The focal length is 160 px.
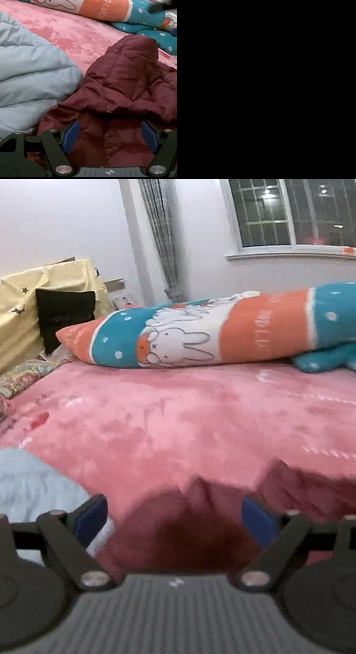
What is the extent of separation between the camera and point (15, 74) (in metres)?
0.138

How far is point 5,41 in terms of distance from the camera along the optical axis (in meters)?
0.141

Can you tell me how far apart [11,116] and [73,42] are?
300 mm

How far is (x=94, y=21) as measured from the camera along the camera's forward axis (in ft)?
2.169

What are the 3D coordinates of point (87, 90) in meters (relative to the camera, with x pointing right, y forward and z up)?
(-0.001, 0.182, -0.002)

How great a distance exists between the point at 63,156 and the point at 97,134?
10.2cm

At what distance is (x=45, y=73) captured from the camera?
17.0 cm

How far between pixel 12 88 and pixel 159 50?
26.11 inches

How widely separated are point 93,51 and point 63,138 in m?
0.317

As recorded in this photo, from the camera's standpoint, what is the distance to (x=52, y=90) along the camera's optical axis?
0.169 m

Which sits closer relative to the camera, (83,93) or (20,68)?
(20,68)

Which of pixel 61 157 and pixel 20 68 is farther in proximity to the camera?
pixel 20 68

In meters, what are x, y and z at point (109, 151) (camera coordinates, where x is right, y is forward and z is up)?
(0.021, 0.161, -0.068)

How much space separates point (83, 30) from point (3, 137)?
445 mm

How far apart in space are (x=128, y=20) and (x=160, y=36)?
0.581ft

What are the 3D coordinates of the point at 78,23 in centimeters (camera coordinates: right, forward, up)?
(-4.3, 54.3, 23.1)

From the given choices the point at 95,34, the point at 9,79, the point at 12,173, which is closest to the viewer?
the point at 12,173

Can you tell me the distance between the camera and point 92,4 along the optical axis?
2.088ft

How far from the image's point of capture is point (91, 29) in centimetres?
53.8

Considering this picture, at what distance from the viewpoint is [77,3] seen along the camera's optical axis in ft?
2.058

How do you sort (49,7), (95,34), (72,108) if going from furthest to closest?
(49,7) → (95,34) → (72,108)

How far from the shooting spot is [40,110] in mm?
155
